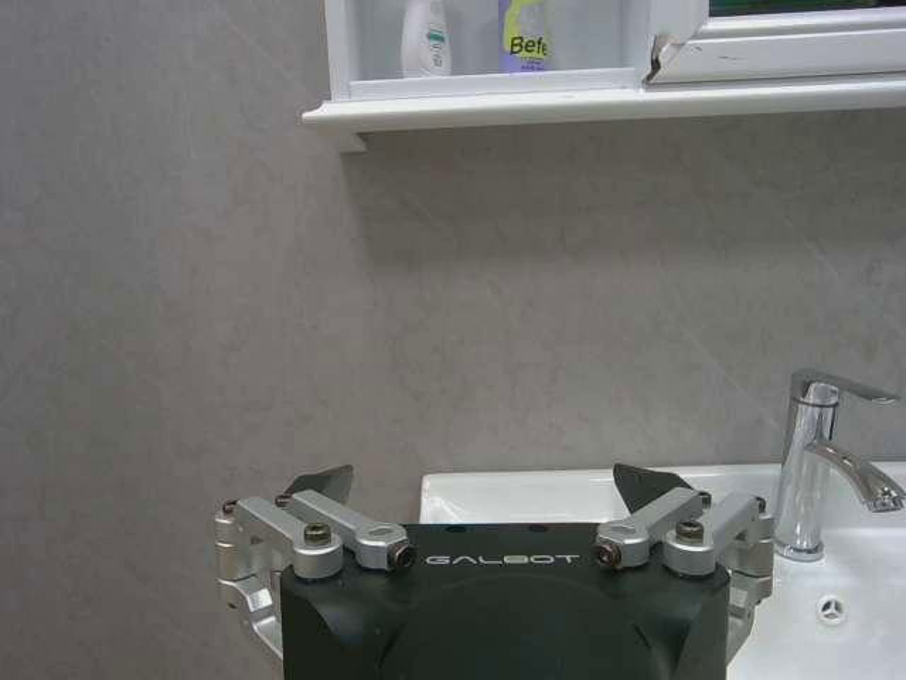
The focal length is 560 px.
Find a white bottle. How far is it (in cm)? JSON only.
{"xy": [426, 41], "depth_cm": 49.4}
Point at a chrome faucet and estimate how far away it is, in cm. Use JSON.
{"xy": [813, 452], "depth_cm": 53.2}
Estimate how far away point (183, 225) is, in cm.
61.7
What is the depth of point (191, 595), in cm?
69.6
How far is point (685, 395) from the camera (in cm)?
62.6
